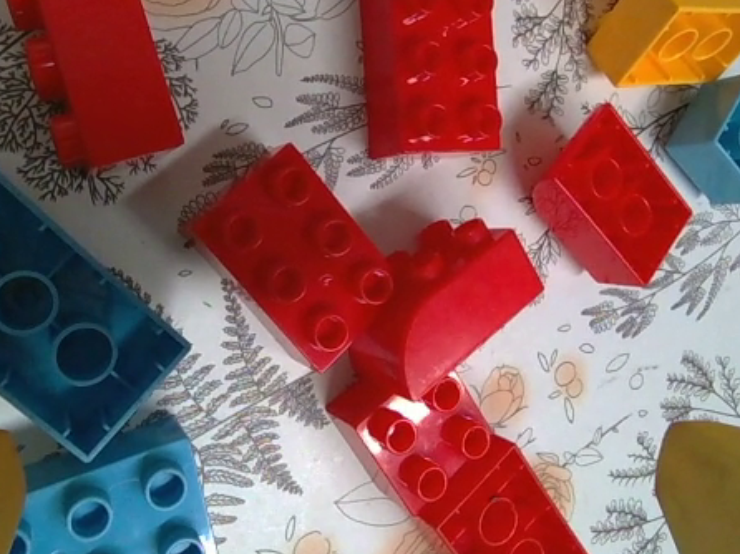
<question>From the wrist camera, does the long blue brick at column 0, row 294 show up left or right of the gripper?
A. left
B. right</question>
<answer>A</answer>
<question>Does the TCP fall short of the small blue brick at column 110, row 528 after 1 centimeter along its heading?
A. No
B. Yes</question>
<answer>B</answer>
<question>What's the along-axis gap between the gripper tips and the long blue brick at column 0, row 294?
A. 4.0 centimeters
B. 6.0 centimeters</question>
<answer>A</answer>
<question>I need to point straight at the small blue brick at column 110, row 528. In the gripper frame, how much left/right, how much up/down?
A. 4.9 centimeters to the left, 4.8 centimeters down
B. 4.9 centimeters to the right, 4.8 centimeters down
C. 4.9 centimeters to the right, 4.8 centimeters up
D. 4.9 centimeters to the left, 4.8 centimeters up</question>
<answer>A</answer>
